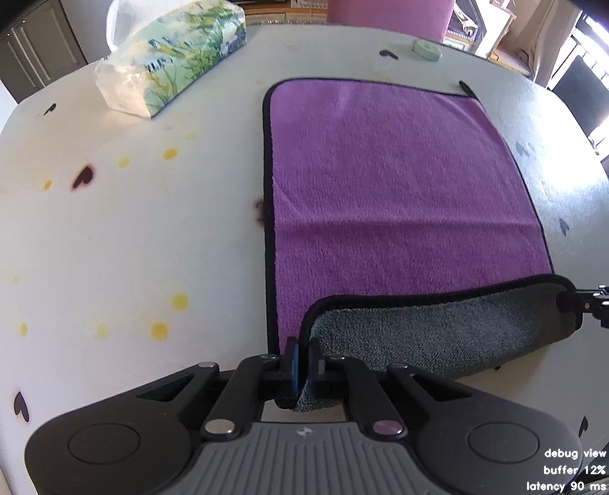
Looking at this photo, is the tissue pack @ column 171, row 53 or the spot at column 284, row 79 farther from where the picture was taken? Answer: the spot at column 284, row 79
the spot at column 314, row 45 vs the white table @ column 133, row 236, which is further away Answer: the spot at column 314, row 45
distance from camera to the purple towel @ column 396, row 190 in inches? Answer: approximately 8.6 inches
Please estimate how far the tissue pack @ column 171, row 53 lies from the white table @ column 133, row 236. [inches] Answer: approximately 7.3 inches
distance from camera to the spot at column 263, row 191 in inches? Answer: approximately 8.4 inches
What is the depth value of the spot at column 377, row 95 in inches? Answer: approximately 9.9 inches
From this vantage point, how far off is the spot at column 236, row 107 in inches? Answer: approximately 9.4 inches
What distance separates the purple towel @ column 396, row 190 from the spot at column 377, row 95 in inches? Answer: approximately 5.0 inches
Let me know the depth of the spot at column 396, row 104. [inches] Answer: approximately 9.9 inches
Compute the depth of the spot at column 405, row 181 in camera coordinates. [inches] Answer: approximately 8.8 inches
